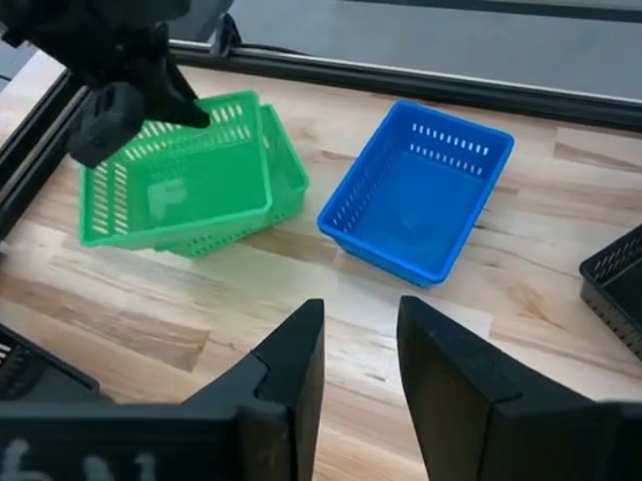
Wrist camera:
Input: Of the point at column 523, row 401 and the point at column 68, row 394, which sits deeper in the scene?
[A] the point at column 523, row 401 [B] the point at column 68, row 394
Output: [B] the point at column 68, row 394
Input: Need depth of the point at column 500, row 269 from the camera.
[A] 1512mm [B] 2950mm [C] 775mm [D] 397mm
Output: [D] 397mm
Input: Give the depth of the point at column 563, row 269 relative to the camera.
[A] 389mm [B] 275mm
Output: [A] 389mm
